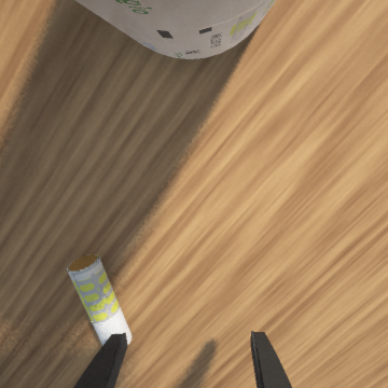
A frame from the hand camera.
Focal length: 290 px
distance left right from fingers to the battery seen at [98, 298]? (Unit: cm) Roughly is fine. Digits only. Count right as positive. -4
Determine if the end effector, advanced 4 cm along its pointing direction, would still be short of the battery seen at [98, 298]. no
